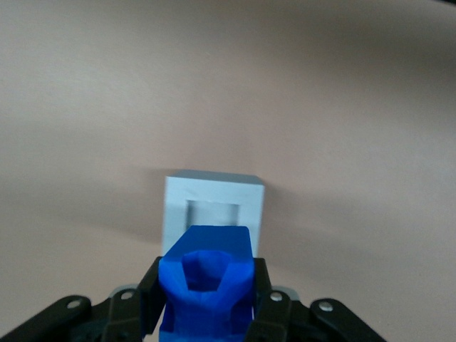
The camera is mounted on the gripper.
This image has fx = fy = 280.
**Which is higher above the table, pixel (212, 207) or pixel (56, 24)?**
Pixel (212, 207).

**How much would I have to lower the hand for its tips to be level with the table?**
181 mm.

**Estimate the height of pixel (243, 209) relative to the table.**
76 mm.

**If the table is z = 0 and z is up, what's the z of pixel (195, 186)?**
77 mm.

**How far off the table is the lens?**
330 mm.

